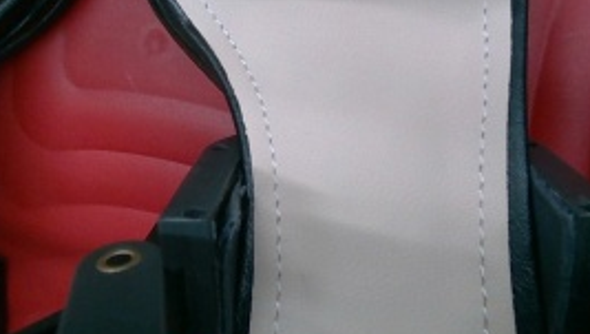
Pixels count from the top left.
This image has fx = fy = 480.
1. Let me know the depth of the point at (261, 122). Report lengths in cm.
7.6 cm.
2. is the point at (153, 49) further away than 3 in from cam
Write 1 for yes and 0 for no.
1
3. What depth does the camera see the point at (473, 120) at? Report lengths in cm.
I'd estimate 7.5 cm.
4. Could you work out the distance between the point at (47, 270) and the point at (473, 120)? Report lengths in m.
~0.153 m
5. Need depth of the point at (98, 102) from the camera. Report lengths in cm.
About 14.5 cm.
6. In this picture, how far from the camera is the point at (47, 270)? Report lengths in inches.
Maybe 6.7 in.
